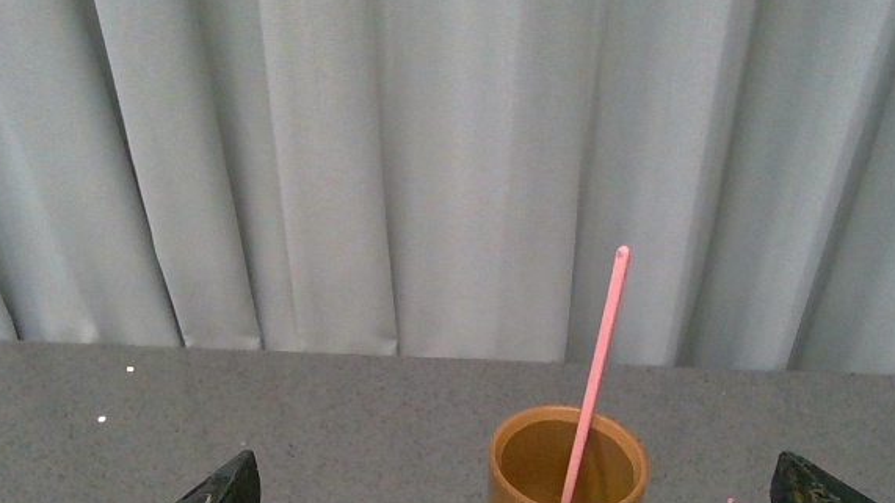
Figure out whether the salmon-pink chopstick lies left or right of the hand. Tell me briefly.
In this image, the salmon-pink chopstick sits on the gripper's right.
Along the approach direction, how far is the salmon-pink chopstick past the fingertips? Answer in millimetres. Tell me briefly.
Along the tool axis, the salmon-pink chopstick sits beyond the tool tip by 234 mm.
